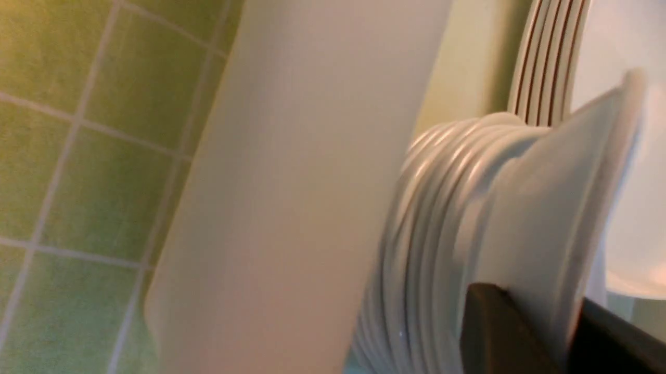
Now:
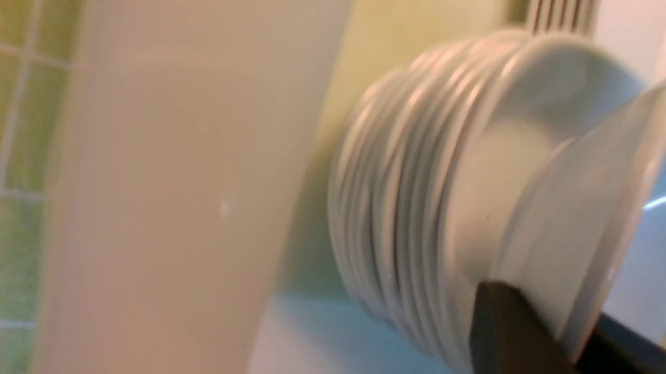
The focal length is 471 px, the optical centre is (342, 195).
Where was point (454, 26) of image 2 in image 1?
[443, 107]
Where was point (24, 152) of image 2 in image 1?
[58, 210]
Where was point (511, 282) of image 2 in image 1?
on the gripper
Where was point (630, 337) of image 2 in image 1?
on the gripper
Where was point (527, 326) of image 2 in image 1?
on the gripper
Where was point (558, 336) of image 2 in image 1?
on the gripper
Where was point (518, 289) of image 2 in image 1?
on the gripper
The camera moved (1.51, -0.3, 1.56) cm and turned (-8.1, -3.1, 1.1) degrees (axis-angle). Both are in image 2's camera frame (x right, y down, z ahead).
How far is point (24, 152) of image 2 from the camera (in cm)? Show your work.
Match in image 1: (58, 210)
Lens distortion: small
With the camera's turn undone = (58, 210) rotated by (8.1, 3.1, -1.1) degrees = (90, 149)
Disparity in x = 90 - 24 = 66 px
Pixels from centre = 90 - 342 = -252 px
Depth = (focal length * move right - pixels from centre * move ahead) / disparity = (471 * 1.51 - (-252) * 1.56) / 66 = (711.21 - (-393.12)) / 66 = 1104.33 / 66 = 16.7 cm
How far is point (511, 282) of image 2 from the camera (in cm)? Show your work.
Match in image 1: it moves with the camera, so can't triangulate
Estimated depth ≈ 10.7 cm
